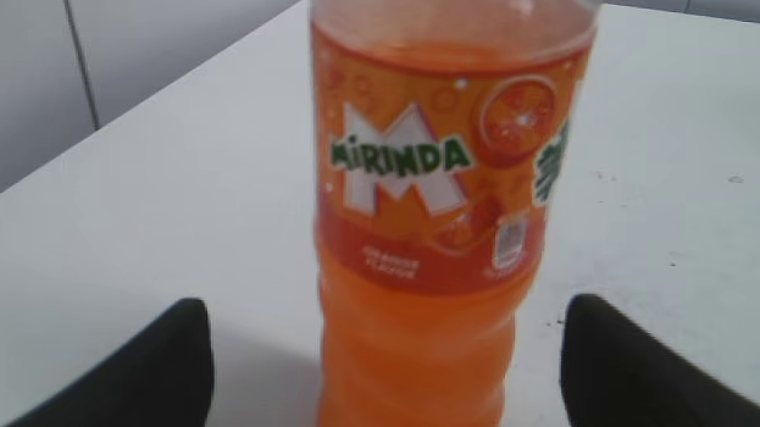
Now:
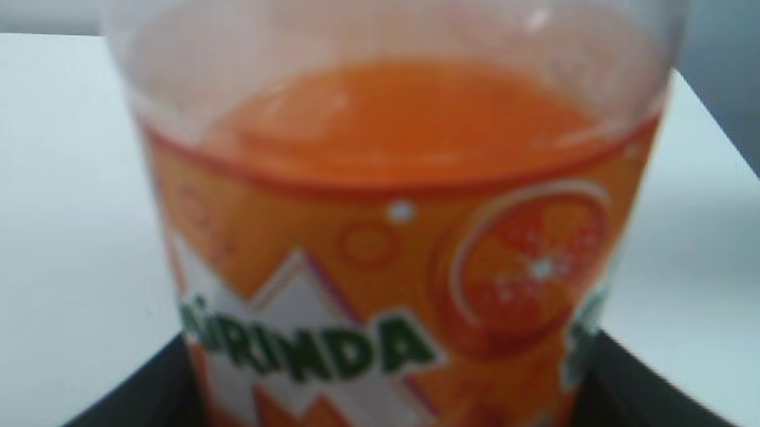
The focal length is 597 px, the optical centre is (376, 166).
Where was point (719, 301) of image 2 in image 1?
out of view
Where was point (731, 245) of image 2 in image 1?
out of view
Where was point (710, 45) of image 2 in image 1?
out of view
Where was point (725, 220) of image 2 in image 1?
out of view
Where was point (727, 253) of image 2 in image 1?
out of view
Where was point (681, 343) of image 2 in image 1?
out of view
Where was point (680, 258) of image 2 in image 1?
out of view
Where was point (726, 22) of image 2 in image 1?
out of view
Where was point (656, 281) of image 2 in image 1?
out of view
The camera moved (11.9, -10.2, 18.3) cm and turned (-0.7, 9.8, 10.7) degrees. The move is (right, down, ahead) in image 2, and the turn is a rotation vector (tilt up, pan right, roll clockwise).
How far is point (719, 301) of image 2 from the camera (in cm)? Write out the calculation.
Same point in image 1: out of view, so can't triangulate
Estimated depth ≈ 22.5 cm
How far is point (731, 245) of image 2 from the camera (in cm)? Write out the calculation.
Same point in image 1: out of view, so can't triangulate
Estimated depth ≈ 24.9 cm
